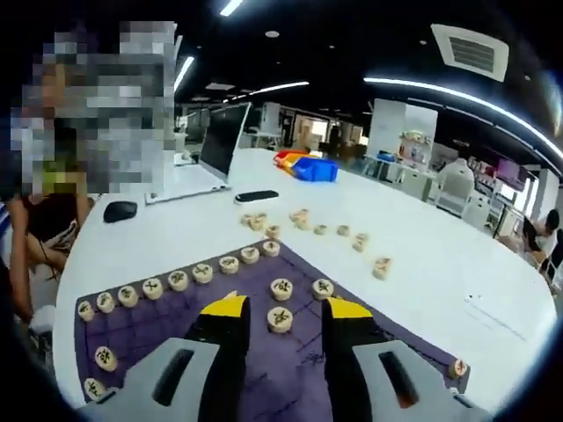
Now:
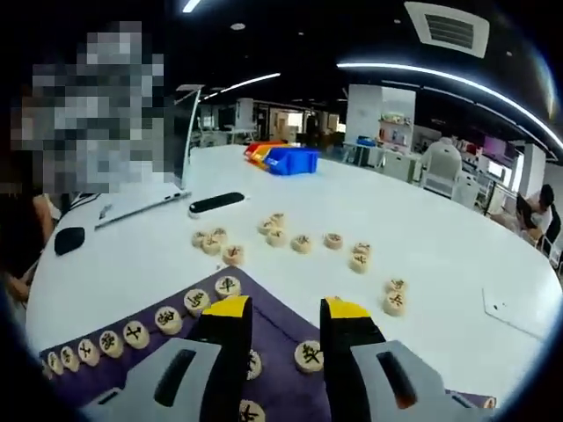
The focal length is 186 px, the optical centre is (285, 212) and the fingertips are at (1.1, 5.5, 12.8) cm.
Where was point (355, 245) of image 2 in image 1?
[358, 234]
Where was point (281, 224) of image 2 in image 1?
[306, 216]
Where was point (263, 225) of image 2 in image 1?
[293, 215]
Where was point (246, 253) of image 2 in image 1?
[282, 231]
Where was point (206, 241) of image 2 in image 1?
[252, 220]
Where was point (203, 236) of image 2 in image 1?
[250, 217]
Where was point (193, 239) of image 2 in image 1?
[241, 218]
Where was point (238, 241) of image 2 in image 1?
[275, 223]
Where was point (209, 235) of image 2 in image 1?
[254, 217]
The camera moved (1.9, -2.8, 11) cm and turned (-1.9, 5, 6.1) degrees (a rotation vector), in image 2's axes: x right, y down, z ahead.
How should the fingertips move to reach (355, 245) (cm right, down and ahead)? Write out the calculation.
In image 1: (358, 234)
Lens distortion: small
With the camera's turn undone = (358, 234) rotated by (1.9, -5, -6.1) degrees = (341, 220)
Parallax in y = 220 - 245 = -25 px
Pixels from centre = 220 - 212 = 8 px
Depth = (focal length × move down - pixels from centre × move ahead) / parallax = (186 × (-2.8) - 8 × 11) / (-25) = (-520.8 - 88) / (-25) = -608.8 / (-25) = 24.4 cm
Right of the camera ≈ 9.8 cm
Down from the camera ≈ 4.7 cm
Offset = (right, down, depth) - fingertips = (9.8, 4.7, 24.4) - (1.1, 5.5, 12.8) = (8.7, -0.8, 11.6) cm
Is that point where the fingertips would close? no
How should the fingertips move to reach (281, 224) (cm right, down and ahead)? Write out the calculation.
In image 1: (306, 216)
Lens distortion: small
With the camera's turn undone = (306, 216) rotated by (1.9, -5, -6.1) degrees = (290, 208)
Parallax in y = 208 - 224 = -16 px
Pixels from centre = 208 - 212 = -4 px
Depth = (focal length × move down - pixels from centre × move ahead) / parallax = (186 × (-2.8) - (-4) × 11) / (-16) = (-520.8 - (-44)) / (-16) = -476.8 / (-16) = 29.8 cm
Right of the camera = (x - centre x) × depth / focal length = (281 - 285) × 29.8 / 186 = -0.6 cm
Down from the camera = (y - centre y) × depth / focal length = (224 - 212) × 29.8 / 186 = 1.9 cm
Offset = (right, down, depth) - fingertips = (-0.6, 1.9, 29.8) - (1.1, 5.5, 12.8) = (-1.7, -3.6, 17.0) cm
Is that point where the fingertips would close? no
